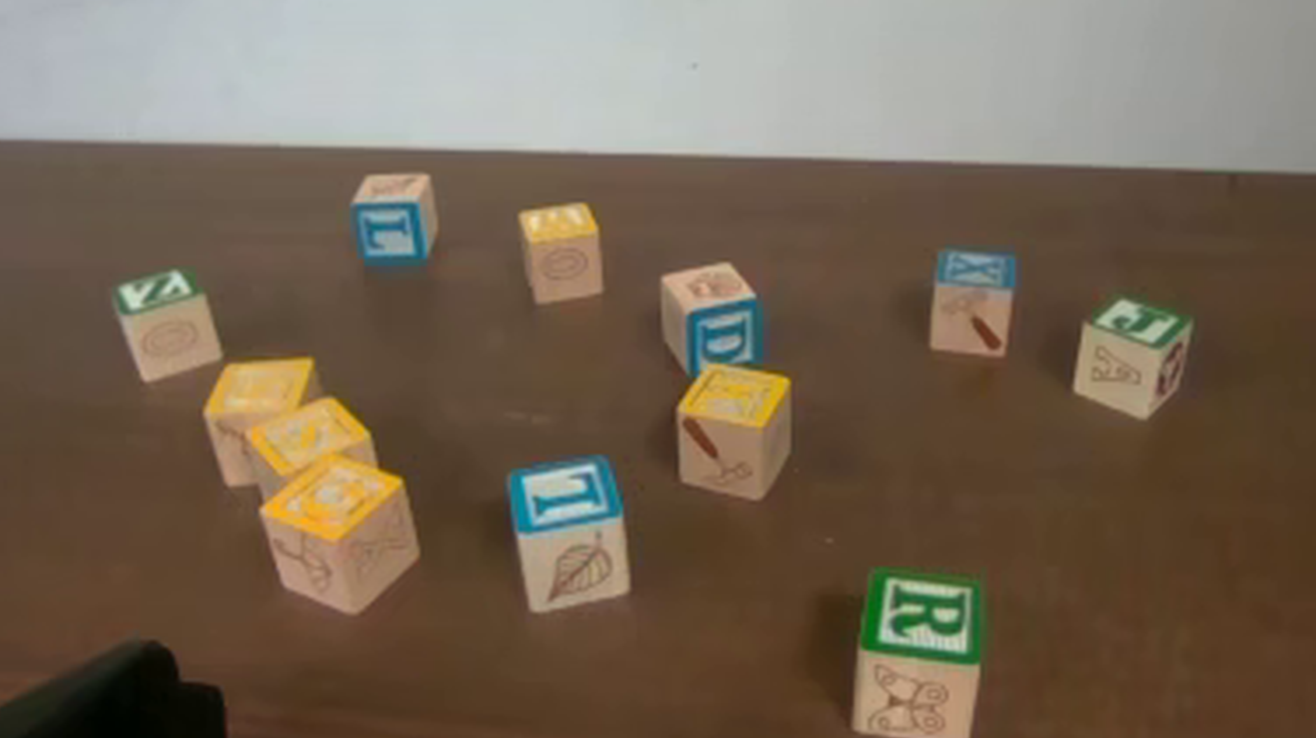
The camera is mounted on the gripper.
If the image were flipped top to bottom before planning, on which side, right or left, would the small cube @ <1132, 351> appear?
Right.
If the block @ <922, 634> is struck on the side facing toward the small cube @ <1132, 351>, which way does it get knocked from the camera's view, right or left?
Left.
